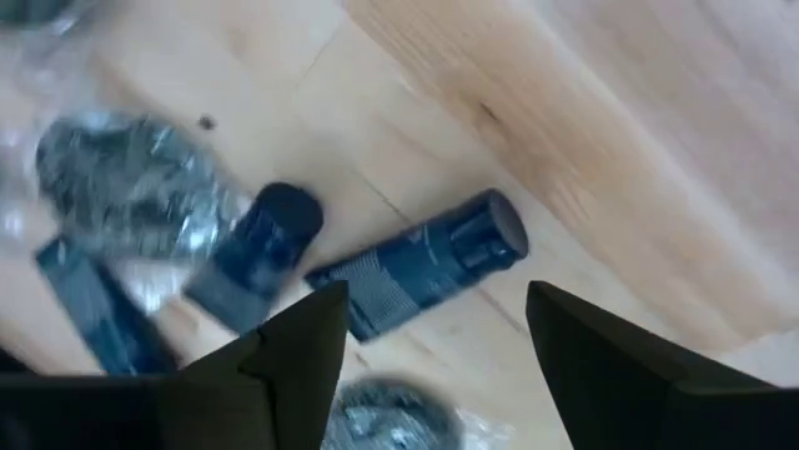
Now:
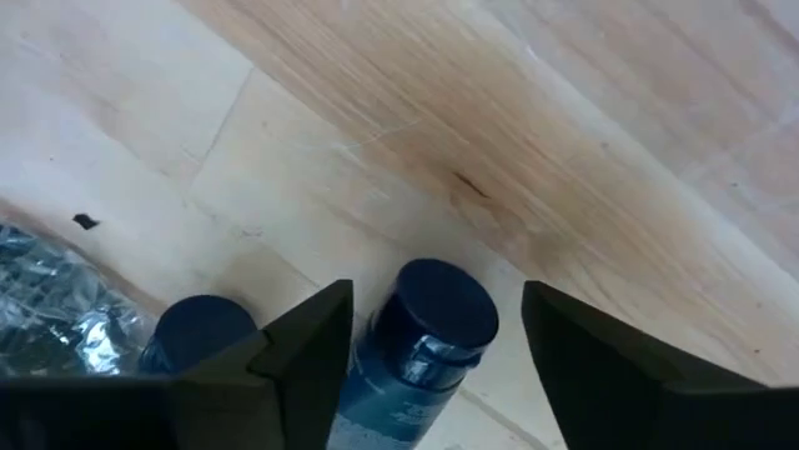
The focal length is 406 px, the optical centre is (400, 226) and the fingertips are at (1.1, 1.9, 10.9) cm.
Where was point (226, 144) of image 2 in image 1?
[318, 70]
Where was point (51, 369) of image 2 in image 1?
[163, 235]
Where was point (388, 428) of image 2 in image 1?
[418, 292]
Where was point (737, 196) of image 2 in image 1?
[678, 137]
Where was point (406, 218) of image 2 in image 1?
[442, 137]
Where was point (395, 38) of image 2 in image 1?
[450, 2]
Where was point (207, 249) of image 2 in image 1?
[293, 150]
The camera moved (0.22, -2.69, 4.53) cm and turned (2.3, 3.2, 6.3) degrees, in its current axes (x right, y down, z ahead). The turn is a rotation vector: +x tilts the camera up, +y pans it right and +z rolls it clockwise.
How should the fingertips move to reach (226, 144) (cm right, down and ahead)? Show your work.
Same point in image 1: (318, 70)
Lens distortion: small
Without the rotation = (318, 70) rotated by (-2.3, -3.2, -6.3) degrees = (280, 97)
Shift in x = 280 - 226 = 54 px
Pixels from centre = 280 - 400 = -120 px
Depth = (focal length × move right - pixels from centre × move ahead) / shift = (406 × 0.22 - (-120) × 4.53) / 54 = (89.32 - (-543.6)) / 54 = 632.92 / 54 = 11.7 cm
Right of the camera = (x - centre x) × depth / focal length = (226 - 400) × 11.7 / 406 = -5.0 cm
Down from the camera = (y - centre y) × depth / focal length = (144 - 226) × 11.7 / 406 = -2.4 cm
Offset = (right, down, depth) - fingertips = (-5.0, -2.4, 11.7) - (1.1, 1.9, 10.9) = (-6.1, -4.3, 0.8) cm
Between the fingers? no
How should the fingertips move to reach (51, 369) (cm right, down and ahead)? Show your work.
Same point in image 1: (163, 235)
Lens distortion: small
Without the rotation = (163, 235) rotated by (-2.3, -3.2, -6.3) degrees = (134, 280)
Shift in y = 280 - 369 = -89 px
Pixels from centre = 280 - 226 = 54 px
Depth = (focal length × move down - pixels from centre × move ahead) / shift = (406 × (-2.69) - 54 × 4.53) / (-89) = (-1092.14 - 244.62) / (-89) = -1336.76 / (-89) = 15.0 cm
Right of the camera ≈ -13.1 cm
Down from the camera ≈ 5.4 cm
Offset = (right, down, depth) - fingertips = (-13.1, 5.4, 15.0) - (1.1, 1.9, 10.9) = (-14.2, 3.5, 4.1) cm
Between the fingers? no
